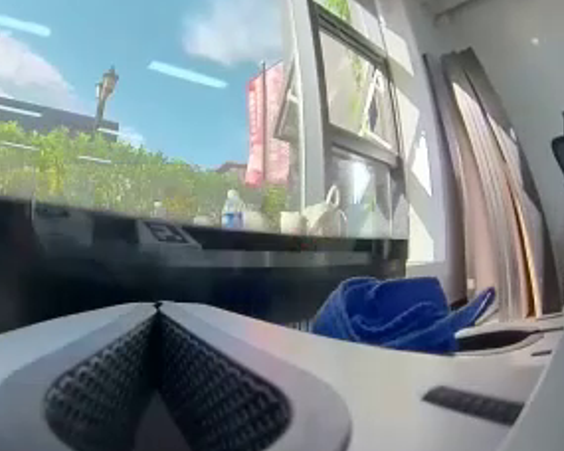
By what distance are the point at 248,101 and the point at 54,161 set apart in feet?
3.15

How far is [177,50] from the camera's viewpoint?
3.632 feet

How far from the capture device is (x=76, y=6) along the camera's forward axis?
2.482ft

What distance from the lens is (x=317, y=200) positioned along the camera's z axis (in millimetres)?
1592

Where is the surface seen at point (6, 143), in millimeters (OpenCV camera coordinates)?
(-821, -226, 625)

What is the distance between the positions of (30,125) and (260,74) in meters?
1.17

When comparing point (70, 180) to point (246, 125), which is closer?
point (70, 180)

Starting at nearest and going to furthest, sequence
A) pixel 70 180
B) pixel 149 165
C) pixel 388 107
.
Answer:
pixel 70 180
pixel 149 165
pixel 388 107

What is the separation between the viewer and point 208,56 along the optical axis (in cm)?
123.5

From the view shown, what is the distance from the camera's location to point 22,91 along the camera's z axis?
644 mm

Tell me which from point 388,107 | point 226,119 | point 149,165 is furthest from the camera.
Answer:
point 388,107

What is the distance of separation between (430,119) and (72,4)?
2364mm

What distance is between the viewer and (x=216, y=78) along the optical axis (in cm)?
126.2

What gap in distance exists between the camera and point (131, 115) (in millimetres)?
953

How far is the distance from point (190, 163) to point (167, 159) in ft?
0.36

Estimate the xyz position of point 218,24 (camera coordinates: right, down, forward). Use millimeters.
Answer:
(-250, -1003, 1286)

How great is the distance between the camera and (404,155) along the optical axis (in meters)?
2.31

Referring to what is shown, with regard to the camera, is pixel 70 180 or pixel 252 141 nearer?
pixel 70 180

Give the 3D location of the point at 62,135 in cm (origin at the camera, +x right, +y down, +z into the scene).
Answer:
(-70.1, -28.1, 76.2)

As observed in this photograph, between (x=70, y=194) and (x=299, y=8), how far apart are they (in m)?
1.82

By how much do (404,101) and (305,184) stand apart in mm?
1309

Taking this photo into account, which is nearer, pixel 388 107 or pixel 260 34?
pixel 260 34

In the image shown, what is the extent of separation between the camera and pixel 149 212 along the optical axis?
1010 mm
